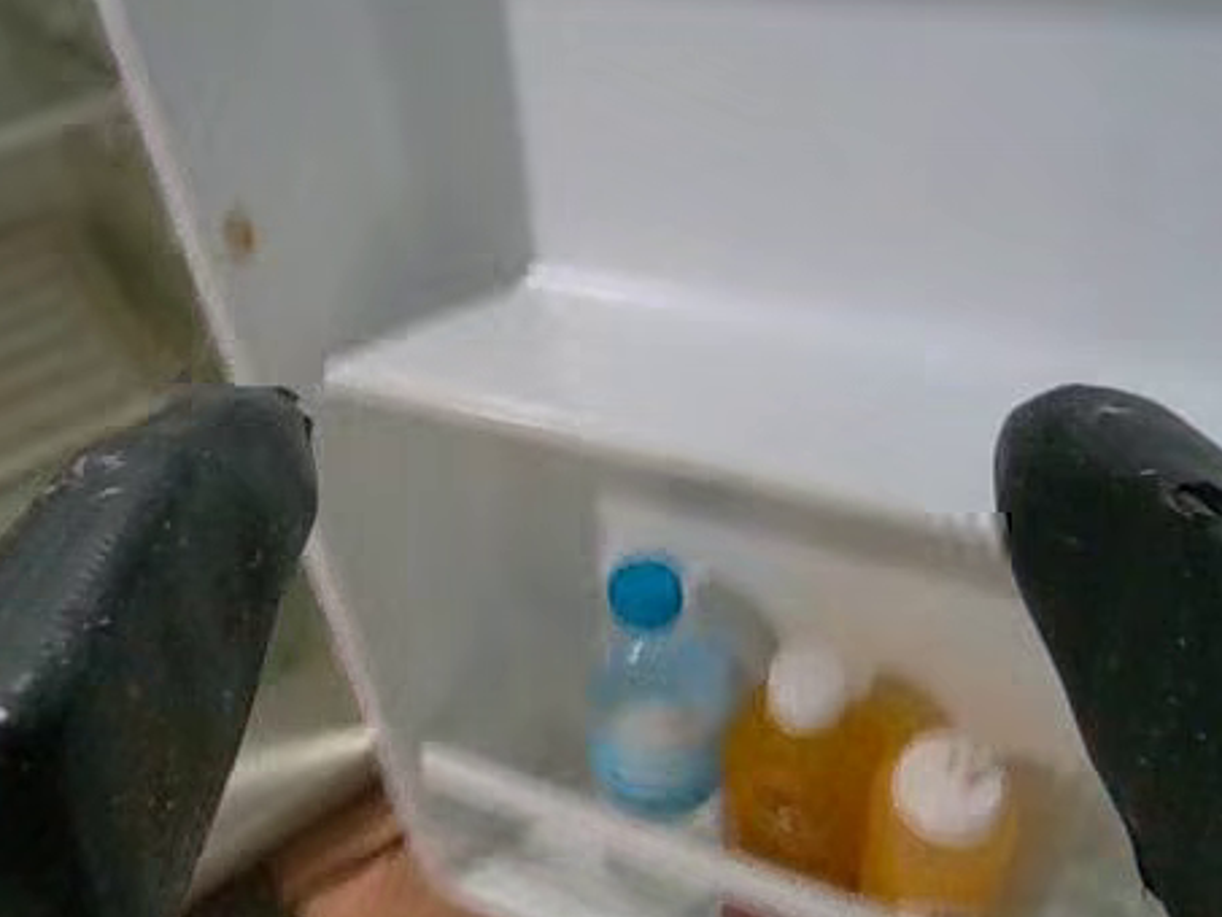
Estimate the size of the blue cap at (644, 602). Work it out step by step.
Physical size ≈ 2.7 cm
Edges: (644, 556), (644, 629)
Apparent size = 629 − 556 = 73 px
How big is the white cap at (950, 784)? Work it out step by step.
Physical size ≈ 3.7 cm
Edges: (925, 836), (972, 742)
Apparent size = √((972 − 925)² + (836 − 742)²) = 105 px
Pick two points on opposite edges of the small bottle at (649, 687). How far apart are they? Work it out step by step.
Physical size ≈ 5.3 cm
Edges: (595, 679), (728, 700)
Apparent size = √((728 − 595)² + (700 − 679)²) = 135 px
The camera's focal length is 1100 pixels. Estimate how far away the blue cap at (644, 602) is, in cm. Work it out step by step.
Depth = focal length × physical size / apparent size = 1100 × 2.7 / 73 = 40.7 cm
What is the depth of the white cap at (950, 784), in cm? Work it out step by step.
Depth = focal length × physical size / apparent size = 1100 × 3.7 / 105 = 38.8 cm
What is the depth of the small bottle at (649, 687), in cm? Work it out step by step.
Depth = focal length × physical size / apparent size = 1100 × 5.3 / 135 = 43.2 cm
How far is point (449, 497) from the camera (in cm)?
41.7
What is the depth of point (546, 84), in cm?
33.6
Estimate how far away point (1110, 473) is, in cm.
8.3
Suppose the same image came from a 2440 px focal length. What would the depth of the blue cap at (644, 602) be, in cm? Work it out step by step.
Depth = focal length × physical size / apparent size = 2440 × 2.7 / 73 = 90.2 cm
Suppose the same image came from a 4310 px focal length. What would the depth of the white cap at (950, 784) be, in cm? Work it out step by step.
Depth = focal length × physical size / apparent size = 4310 × 3.7 / 105 = 151.9 cm
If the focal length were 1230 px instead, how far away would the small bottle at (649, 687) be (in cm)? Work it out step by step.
Depth = focal length × physical size / apparent size = 1230 × 5.3 / 135 = 48.3 cm
